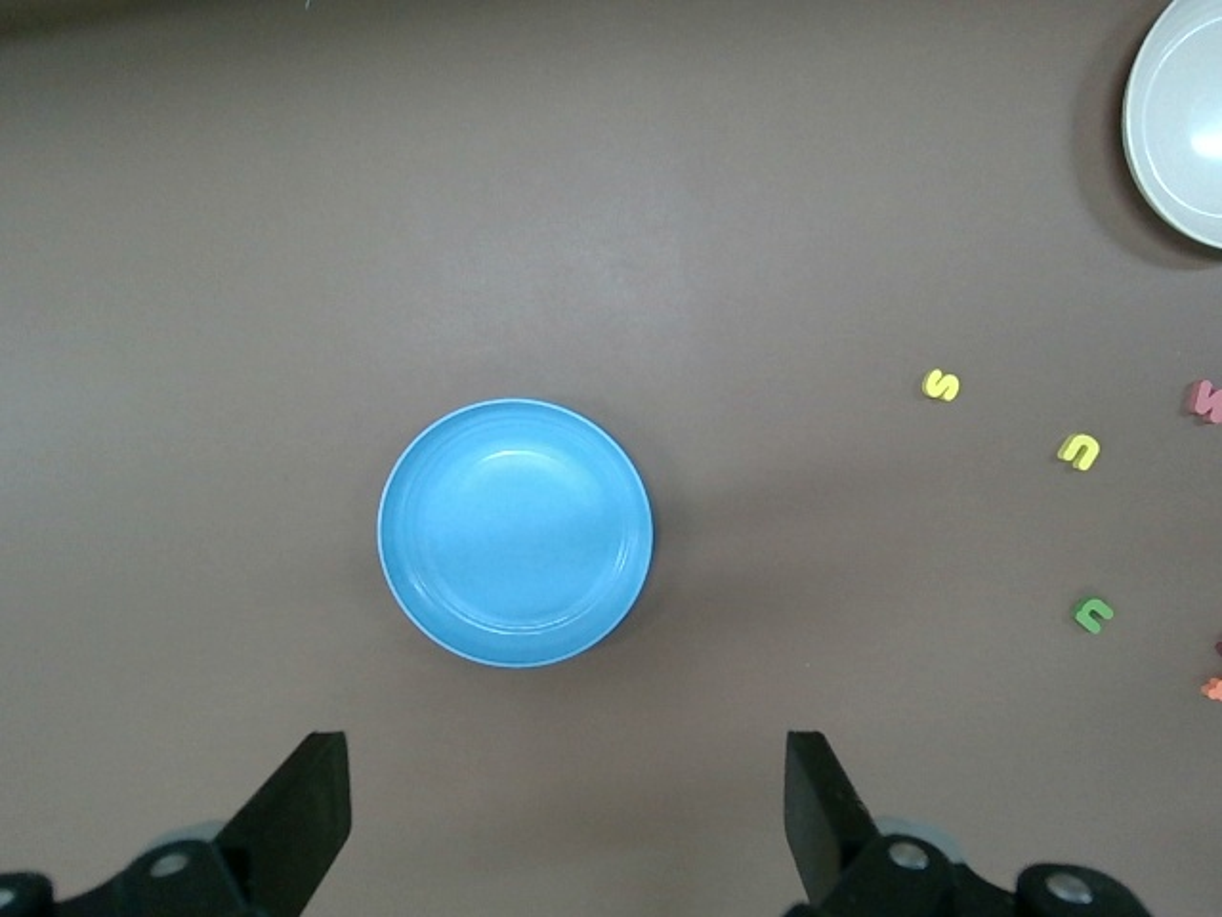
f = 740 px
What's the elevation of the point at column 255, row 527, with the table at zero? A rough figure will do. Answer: about 0 cm
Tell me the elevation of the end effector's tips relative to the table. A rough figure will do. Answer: about 39 cm
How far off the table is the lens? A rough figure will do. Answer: about 55 cm
